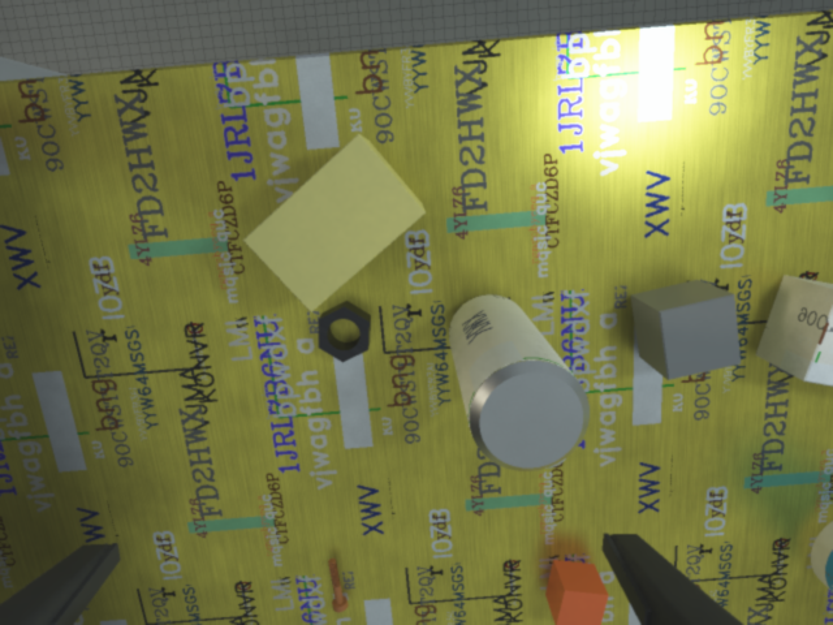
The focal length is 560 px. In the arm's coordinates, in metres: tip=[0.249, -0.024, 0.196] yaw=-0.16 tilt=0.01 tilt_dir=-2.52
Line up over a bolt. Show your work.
Bolt: at (339, 597)
Going straight down, the gripper lands at: (392, 296)
Gap right in the picture ≈ -0.043 m
Gap up in the picture ≈ -0.225 m
Picture right, in the arm's axes = (cos(yaw), sin(yaw)) = (cos(-0.16), sin(-0.16)) = (0.987, -0.159)
Picture up, in the arm's axes = (-sin(yaw), cos(yaw)) = (0.159, 0.987)
Move = gap right * picture right + gap up * picture up = -0.043 * (0.987, -0.159) + (-0.225) * (0.159, 0.987) = (-0.078, -0.215) m
Target = tip + move = (0.249, -0.024) + (-0.078, -0.215) = (0.171, -0.239) m
Distance to move = sqrt((-0.078)^2 + (-0.215)^2) = 0.229 m
Lined up before the move (within 0.02 m)? 0.229 >= 0.02, so no
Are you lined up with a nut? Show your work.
Nut: at (339, 345)
Going straight down, the gripper lands at: (392, 296)
Gap right in the picture ≈ -0.035 m
Gap up in the picture ≈ -0.030 m
Picture right, in the arm's axes = (cos(yaw), sin(yaw)) = (cos(-0.16), sin(-0.16)) = (0.987, -0.159)
Picture up, in the arm's axes = (-sin(yaw), cos(yaw)) = (0.159, 0.987)
Move = gap right * picture right + gap up * picture up = -0.035 * (0.987, -0.159) + (-0.030) * (0.159, 0.987) = (-0.039, -0.024) m
Target = tip + move = (0.249, -0.024) + (-0.039, -0.024) = (0.210, -0.048) m
Distance to move = sqrt((-0.039)^2 + (-0.024)^2) = 0.046 m
Lined up (within 0.02 m)? 0.046 >= 0.02, so no
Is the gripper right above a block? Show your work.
Block: at (336, 223)
Going straight down, the gripper lands at: (392, 296)
Gap right in the picture ≈ -0.025 m
Gap up in the picture ≈ 0.055 m
Picture right, in the arm's axes = (cos(yaw), sin(yaw)) = (cos(-0.16), sin(-0.16)) = (0.987, -0.159)
Picture up, in the arm's axes = (-sin(yaw), cos(yaw)) = (0.159, 0.987)
Move = gap right * picture right + gap up * picture up = -0.025 * (0.987, -0.159) + 0.055 * (0.159, 0.987) = (-0.016, 0.058) m
Target = tip + move = (0.249, -0.024) + (-0.016, 0.058) = (0.233, 0.034) m
Distance to move = sqrt((-0.016)^2 + 0.058^2) = 0.060 m
Lined up (within 0.02 m)? 0.060 >= 0.02, so no
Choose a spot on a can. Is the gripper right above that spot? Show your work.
Can: at (516, 387)
Going straight down, the gripper lands at: (392, 296)
Gap right in the picture ≈ 0.056 m
Gap up in the picture ≈ -0.009 m
Picture right, in the arm's axes = (cos(yaw), sin(yaw)) = (cos(-0.16), sin(-0.16)) = (0.987, -0.159)
Picture up, in the arm's axes = (-sin(yaw), cos(yaw)) = (0.159, 0.987)
Move = gap right * picture right + gap up * picture up = 0.056 * (0.987, -0.159) + (-0.009) * (0.159, 0.987) = (0.054, -0.018) m
Target = tip + move = (0.249, -0.024) + (0.054, -0.018) = (0.303, -0.042) m
Distance to move = sqrt(0.054^2 + (-0.018)^2) = 0.057 m
Lined up (within 0.02 m)? 0.057 >= 0.02, so no
